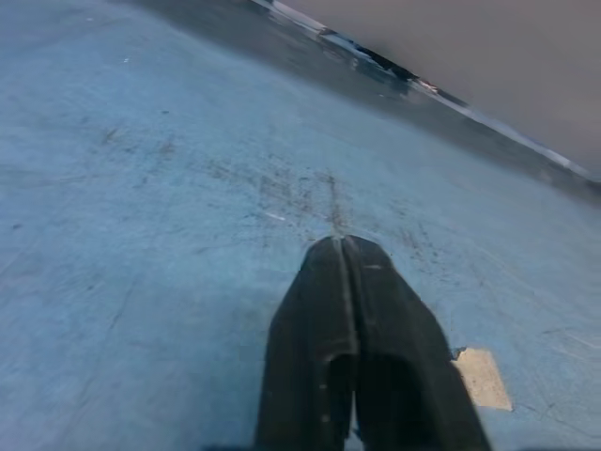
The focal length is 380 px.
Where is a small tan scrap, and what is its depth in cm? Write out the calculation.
Location: (476, 365)
Endpoints: (468, 349), (497, 408)
Size in pixels = sqrt((497 - 468)^2 + (408 - 349)^2) = 66 px
Real size: about 2.3 cm
Depth = focal length * real size / size in pixels = 380 * 2.3 / 66 = 13.2 cm
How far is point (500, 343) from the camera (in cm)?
16.3
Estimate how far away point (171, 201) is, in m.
0.144
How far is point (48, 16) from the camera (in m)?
0.221
